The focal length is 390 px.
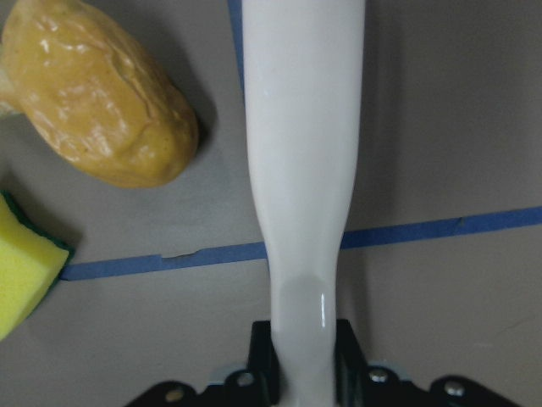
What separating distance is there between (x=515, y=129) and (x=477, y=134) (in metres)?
0.019

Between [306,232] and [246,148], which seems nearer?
[306,232]

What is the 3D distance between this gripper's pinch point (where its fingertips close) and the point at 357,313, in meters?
0.069

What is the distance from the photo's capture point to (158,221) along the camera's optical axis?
0.693 ft

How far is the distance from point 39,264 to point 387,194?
7.08 inches

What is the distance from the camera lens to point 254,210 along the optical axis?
0.208 meters

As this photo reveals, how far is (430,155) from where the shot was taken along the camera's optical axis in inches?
7.82

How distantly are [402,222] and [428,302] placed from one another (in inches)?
1.91

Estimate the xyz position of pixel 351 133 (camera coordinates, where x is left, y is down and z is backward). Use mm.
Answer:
(-26, -23, -135)

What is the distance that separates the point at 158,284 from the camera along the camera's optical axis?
0.219 m

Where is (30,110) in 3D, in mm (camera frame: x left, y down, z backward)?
(100, -36, -158)

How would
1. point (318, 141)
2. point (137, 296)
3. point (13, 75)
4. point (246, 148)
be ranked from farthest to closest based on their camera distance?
1. point (137, 296)
2. point (246, 148)
3. point (13, 75)
4. point (318, 141)

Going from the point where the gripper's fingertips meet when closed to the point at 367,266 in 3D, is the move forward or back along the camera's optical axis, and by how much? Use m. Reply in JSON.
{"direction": "forward", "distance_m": 0.053}

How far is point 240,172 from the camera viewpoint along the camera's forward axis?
20.4 cm

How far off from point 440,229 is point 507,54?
0.091m

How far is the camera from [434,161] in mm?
199

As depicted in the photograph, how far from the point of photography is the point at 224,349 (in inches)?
8.94

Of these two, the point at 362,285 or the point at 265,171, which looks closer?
the point at 265,171

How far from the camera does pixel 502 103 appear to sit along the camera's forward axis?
192 mm

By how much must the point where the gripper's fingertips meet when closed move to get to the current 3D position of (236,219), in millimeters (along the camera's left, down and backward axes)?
(32, -50, -50)

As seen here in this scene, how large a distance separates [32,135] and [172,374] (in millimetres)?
154

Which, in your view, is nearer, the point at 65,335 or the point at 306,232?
the point at 306,232

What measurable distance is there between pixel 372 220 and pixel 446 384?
0.356 feet

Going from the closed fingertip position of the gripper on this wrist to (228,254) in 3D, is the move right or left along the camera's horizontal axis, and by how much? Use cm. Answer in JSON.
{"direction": "left", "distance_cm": 3.7}

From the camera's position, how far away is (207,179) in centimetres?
20.5

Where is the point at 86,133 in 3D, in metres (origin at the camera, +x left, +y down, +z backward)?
(0.078, -0.028, -0.161)

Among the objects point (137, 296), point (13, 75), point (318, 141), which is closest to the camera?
point (318, 141)
